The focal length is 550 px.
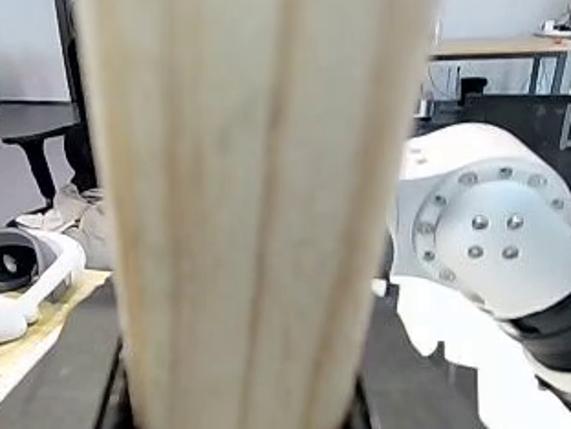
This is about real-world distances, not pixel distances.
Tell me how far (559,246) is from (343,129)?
226 millimetres

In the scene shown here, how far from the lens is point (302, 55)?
4.6 centimetres

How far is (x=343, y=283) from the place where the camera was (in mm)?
54

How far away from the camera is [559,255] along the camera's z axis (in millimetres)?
246

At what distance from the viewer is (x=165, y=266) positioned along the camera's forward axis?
52 millimetres

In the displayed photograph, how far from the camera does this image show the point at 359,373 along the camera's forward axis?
0.066m

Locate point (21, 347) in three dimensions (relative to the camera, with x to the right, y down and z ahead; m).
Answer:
(-0.353, 0.176, 0.699)

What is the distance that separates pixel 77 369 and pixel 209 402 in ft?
0.055

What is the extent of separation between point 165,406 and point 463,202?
0.195m

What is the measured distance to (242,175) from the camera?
49 millimetres

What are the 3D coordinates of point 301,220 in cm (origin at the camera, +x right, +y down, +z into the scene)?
(0.1, 0.1, 5.1)

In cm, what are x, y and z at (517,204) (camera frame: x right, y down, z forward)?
(9.3, -0.3, 23.5)

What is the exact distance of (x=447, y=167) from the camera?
231 mm

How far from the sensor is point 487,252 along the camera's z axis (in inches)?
9.37

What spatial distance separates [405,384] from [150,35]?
47mm

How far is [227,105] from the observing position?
46 mm
